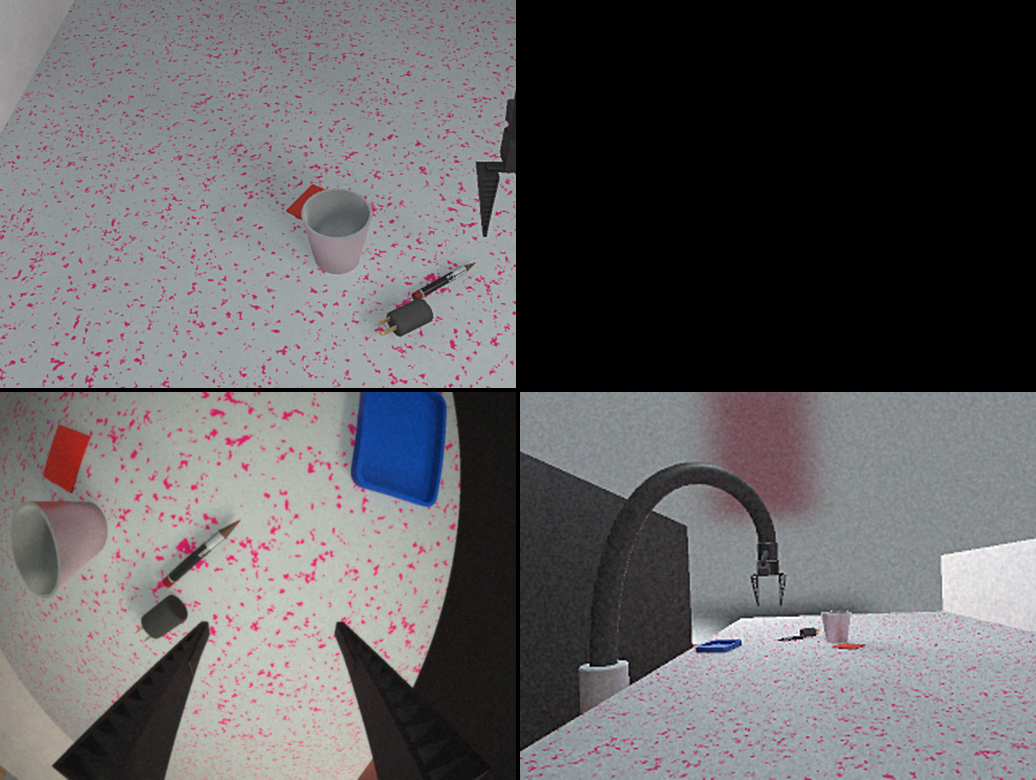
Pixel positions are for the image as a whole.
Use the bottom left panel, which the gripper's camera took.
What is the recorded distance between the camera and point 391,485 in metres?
0.161

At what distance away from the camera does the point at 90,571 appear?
0.210 meters

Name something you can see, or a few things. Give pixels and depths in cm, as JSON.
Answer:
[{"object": "tray", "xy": [400, 445], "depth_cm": 14.5}, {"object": "plug", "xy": [163, 617], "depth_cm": 19.7}, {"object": "cup", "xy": [70, 537], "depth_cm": 13.1}, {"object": "tile", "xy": [65, 456], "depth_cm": 15.4}, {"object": "pen", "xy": [198, 554], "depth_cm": 18.8}]

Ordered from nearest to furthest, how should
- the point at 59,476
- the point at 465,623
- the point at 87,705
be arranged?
the point at 59,476 < the point at 87,705 < the point at 465,623

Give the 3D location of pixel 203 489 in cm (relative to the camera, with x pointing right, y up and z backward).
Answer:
(-4.6, 8.0, -17.5)

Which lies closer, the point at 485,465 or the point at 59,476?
the point at 59,476

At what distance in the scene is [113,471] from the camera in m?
0.167

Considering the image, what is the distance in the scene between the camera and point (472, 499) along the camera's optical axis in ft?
1.017

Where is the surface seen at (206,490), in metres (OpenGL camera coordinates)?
(-0.044, 0.079, -0.175)

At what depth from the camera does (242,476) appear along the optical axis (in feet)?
0.557

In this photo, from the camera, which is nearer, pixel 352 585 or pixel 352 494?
pixel 352 494

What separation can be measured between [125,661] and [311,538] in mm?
277

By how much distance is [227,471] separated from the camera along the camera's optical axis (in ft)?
0.552

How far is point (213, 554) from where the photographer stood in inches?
7.80

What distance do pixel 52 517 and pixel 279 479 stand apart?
17.9 centimetres

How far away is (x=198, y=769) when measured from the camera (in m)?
0.416

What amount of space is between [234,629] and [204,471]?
0.498 ft

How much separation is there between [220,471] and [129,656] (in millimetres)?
248
